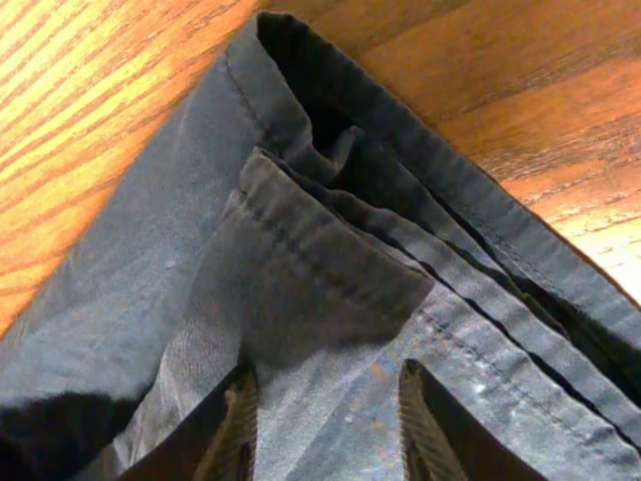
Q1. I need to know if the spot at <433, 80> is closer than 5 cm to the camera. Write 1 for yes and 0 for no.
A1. 0

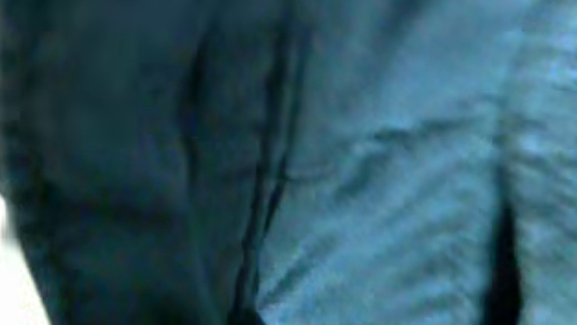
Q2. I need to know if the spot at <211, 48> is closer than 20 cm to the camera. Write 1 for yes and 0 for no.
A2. 1

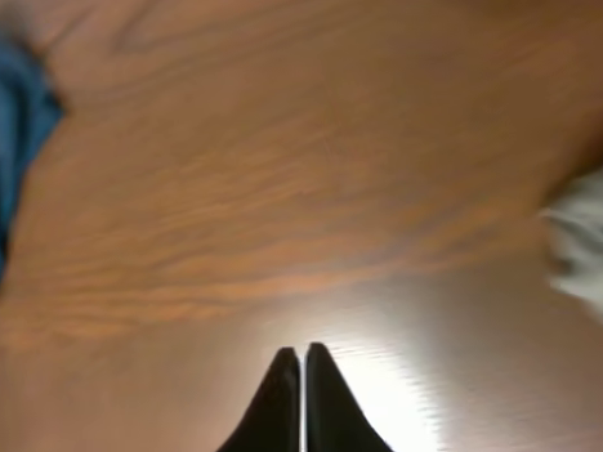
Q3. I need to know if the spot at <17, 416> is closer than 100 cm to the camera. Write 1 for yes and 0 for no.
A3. 1

